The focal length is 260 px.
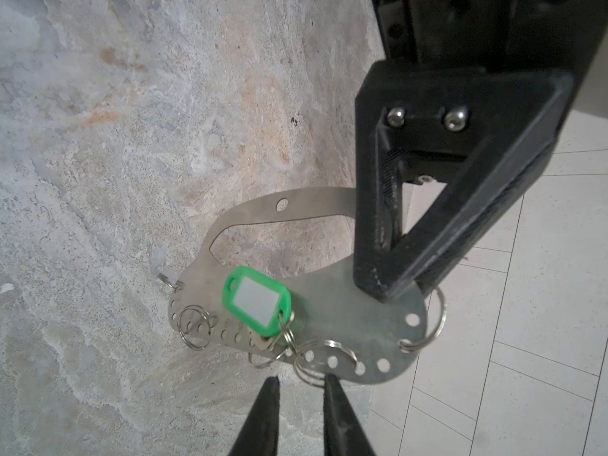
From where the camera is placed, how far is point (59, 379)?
0.610 ft

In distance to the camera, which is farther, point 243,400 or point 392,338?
point 243,400

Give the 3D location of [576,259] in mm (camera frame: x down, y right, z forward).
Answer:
(49, 453, 438)

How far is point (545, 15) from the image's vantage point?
72 millimetres

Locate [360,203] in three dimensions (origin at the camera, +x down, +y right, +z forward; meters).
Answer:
(-0.009, 0.023, 0.106)

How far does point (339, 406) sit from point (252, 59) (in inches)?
12.07

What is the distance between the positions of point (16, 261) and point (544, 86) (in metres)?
0.285

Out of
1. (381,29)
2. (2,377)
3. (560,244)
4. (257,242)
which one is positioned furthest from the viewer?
(560,244)

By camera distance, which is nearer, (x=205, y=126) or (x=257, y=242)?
(x=205, y=126)

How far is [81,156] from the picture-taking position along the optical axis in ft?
0.617

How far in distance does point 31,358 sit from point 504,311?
0.659m

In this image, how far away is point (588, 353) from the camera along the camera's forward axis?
1.342ft

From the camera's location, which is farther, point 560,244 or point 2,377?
point 560,244

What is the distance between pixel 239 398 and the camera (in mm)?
312

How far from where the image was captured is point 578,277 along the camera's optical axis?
0.433m

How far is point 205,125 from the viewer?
0.251 meters

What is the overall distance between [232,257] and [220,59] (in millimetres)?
185

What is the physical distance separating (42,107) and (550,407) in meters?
0.733

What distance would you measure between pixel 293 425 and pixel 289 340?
0.385m

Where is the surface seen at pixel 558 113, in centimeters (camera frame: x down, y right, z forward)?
(-3.2, 7.5, 8.1)

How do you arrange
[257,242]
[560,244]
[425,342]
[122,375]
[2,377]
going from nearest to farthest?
[425,342]
[2,377]
[122,375]
[257,242]
[560,244]

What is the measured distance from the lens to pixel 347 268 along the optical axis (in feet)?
0.349

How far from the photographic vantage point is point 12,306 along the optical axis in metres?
0.167
